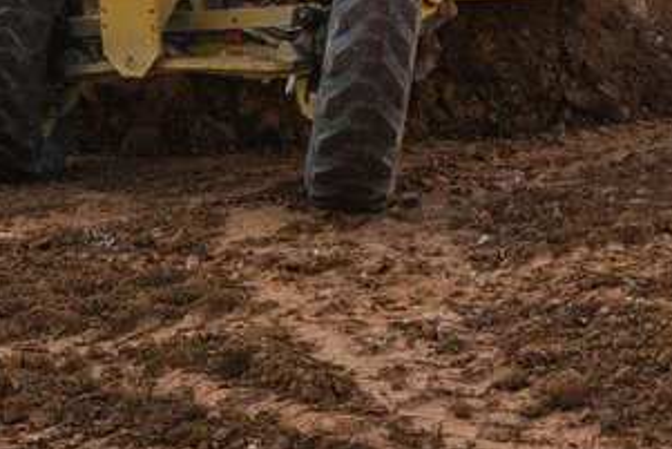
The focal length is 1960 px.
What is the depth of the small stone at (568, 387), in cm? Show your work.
Edge pixels: (540, 389), (590, 389)
True span ~ 14.4 cm
Span in the image = 590 - 540 = 50 px
Depth = focal length * true span / span in the image = 1960 * 14.4 / 50 = 564.5 cm
